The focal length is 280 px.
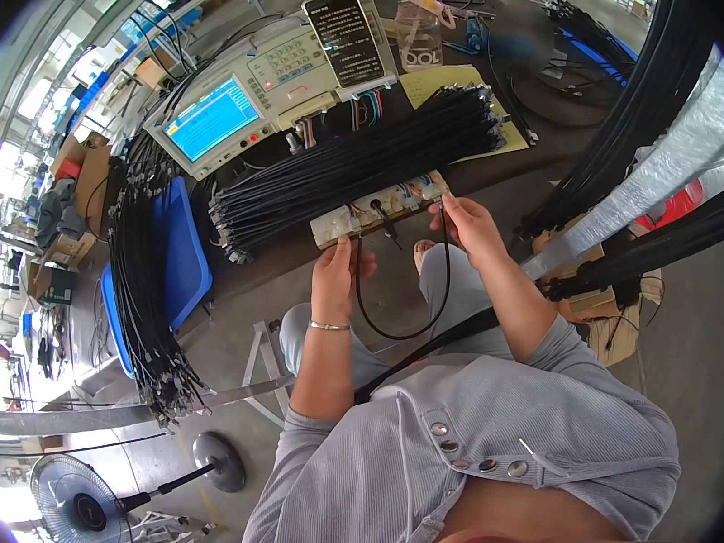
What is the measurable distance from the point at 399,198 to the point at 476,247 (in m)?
0.14

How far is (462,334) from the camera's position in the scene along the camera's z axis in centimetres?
53.6

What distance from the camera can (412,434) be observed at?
8.76 inches

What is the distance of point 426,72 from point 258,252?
1.663 feet

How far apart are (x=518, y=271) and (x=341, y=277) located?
0.829 feet

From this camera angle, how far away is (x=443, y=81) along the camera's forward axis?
46.7 cm

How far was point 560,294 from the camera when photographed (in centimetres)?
47.4

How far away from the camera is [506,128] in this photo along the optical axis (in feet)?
1.32

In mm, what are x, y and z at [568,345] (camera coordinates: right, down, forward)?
(293, 102, 304)

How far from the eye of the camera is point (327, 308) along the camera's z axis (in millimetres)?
377

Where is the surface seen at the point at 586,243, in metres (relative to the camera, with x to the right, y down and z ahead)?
(0.325, -0.045, 0.304)

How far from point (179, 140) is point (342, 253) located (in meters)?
0.36

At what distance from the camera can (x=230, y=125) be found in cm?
39.7

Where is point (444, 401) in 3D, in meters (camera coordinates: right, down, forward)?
(0.083, 0.130, 0.249)

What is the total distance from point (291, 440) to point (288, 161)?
414mm

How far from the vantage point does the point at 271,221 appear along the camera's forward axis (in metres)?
0.44

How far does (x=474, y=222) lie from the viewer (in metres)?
0.36

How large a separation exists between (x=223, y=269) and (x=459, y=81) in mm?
619
